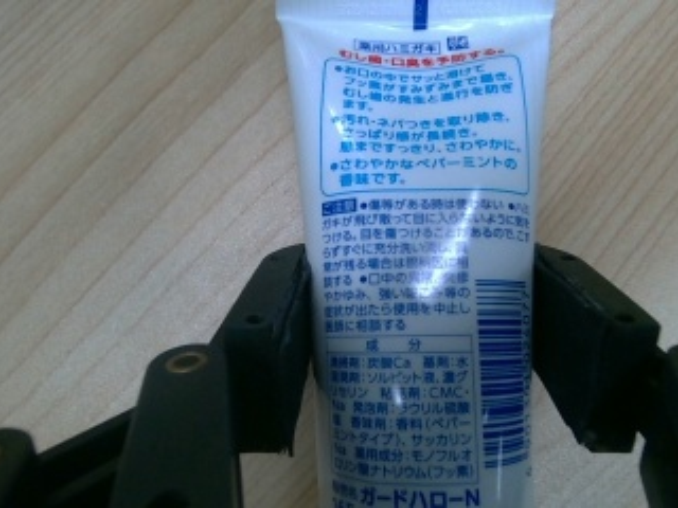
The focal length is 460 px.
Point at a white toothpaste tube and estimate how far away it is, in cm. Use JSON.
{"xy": [416, 73], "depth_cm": 9.3}
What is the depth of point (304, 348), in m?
0.079
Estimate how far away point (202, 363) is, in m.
0.065
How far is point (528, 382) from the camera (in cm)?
7.5
